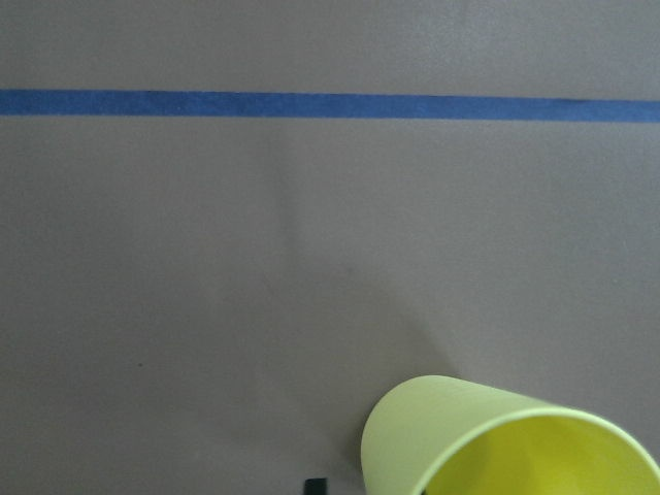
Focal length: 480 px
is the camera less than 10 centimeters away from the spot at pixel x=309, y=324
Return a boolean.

false

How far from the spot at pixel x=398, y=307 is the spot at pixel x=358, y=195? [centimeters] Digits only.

4.7

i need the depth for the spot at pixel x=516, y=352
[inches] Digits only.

7.7

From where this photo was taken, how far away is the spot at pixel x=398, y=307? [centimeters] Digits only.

18.9

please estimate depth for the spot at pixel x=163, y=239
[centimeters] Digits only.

17.8

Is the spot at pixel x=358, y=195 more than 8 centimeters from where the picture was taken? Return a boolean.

true

